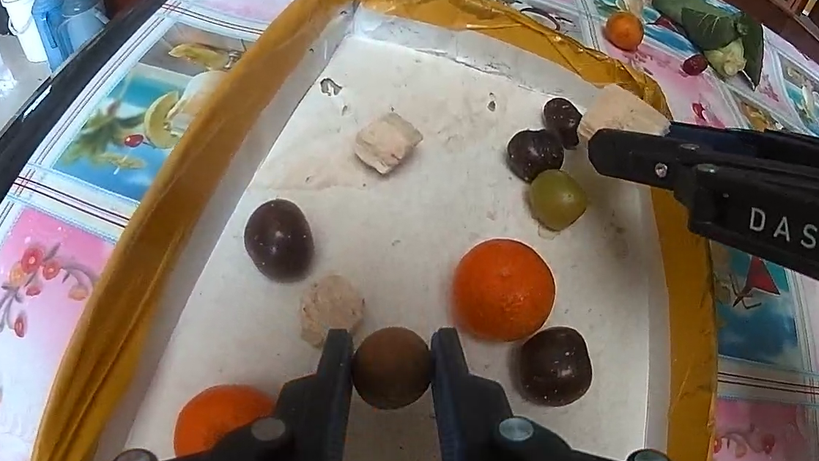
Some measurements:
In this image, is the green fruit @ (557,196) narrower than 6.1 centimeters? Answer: yes
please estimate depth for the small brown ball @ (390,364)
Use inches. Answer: 4.3 inches
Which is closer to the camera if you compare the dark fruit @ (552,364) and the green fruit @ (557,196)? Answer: the dark fruit
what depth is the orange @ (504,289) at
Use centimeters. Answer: 13.9 centimeters
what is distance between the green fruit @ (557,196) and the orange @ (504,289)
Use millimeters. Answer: 60 millimeters
